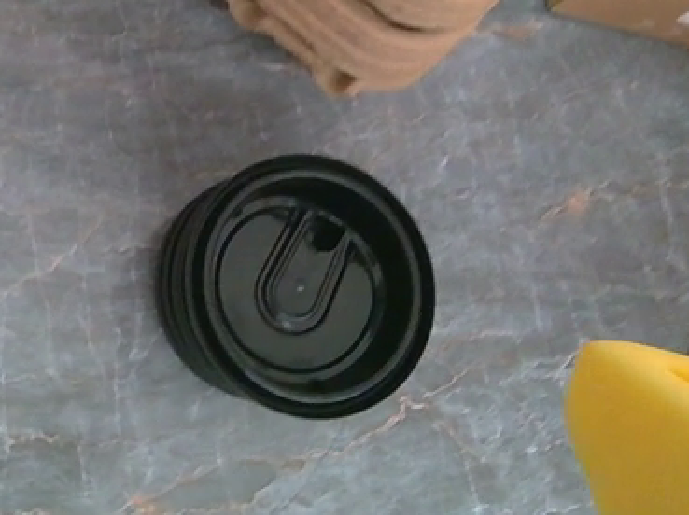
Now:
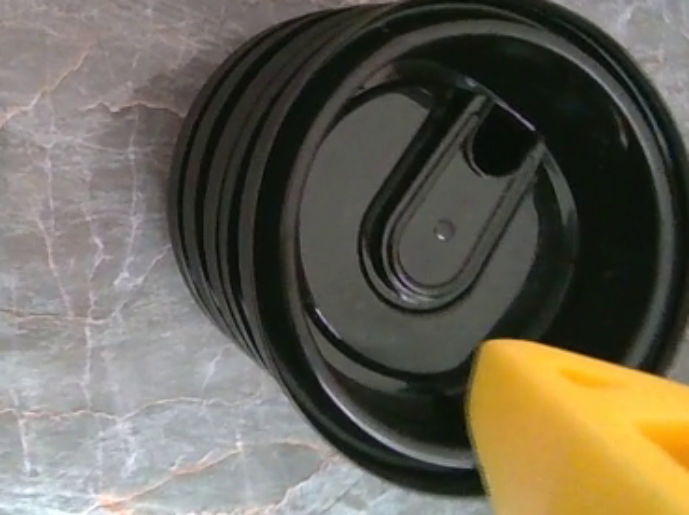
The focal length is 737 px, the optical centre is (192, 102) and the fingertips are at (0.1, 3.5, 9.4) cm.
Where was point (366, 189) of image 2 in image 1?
[255, 268]
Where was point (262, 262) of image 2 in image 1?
[202, 311]
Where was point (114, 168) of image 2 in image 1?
[124, 285]
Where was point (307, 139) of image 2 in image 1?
[209, 242]
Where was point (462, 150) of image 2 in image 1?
[304, 240]
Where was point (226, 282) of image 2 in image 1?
[190, 336]
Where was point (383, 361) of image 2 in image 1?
[283, 364]
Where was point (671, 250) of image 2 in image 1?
[418, 278]
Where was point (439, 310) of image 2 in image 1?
[308, 331]
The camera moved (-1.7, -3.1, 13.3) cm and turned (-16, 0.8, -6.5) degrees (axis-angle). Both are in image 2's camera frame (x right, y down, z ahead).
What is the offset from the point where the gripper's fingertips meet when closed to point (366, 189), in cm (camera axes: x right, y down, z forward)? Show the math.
Same point in image 1: (255, 268)
Lens distortion: small
Corrected for the turn = (255, 268) rotated by (16, -0.8, 6.5) degrees = (236, 65)
Parallax in x = 236 - 366 = -130 px
Pixels from centre = 236 - 192 = 44 px
Depth = (focal length * move right - pixels from centre * move ahead) / parallax = (737 * (-1.7) - 44 * 13.3) / (-130) = (-1252.9 - 585.2) / (-130) = -1838.1 / (-130) = 14.1 cm
Right of the camera = (x - centre x) * depth / focal length = (366 - 192) * 14.1 / 737 = 3.3 cm
Down from the camera = (y - centre y) * depth / focal length = (189 - 102) * 14.1 / 737 = 1.7 cm
From the fingertips = (right, down, depth) - fingertips = (3.3, 1.7, 14.1) - (0.1, 3.5, 9.4) = (3.2, -1.8, 4.7) cm
Is that point where the fingertips would close? no
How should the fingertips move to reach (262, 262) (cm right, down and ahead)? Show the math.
Same point in image 1: (202, 311)
Lens distortion: small
Corrected for the turn = (202, 311) rotated by (16, -0.8, 6.5) degrees = (180, 99)
Parallax in y = 99 - 262 = -163 px
Pixels from centre = 99 - 102 = -3 px
Depth = (focal length * move down - pixels from centre * move ahead) / parallax = (737 * (-3.1) - (-3) * 13.3) / (-163) = (-2284.7 - (-39.9)) / (-163) = -2244.8 / (-163) = 13.8 cm
Right of the camera = (x - centre x) * depth / focal length = (262 - 192) * 13.8 / 737 = 1.3 cm
Down from the camera = (y - centre y) * depth / focal length = (262 - 102) * 13.8 / 737 = 3.0 cm
From the fingertips = (right, down, depth) - fingertips = (1.3, 3.0, 13.8) - (0.1, 3.5, 9.4) = (1.2, -0.5, 4.4) cm
Is that point where the fingertips would close? no
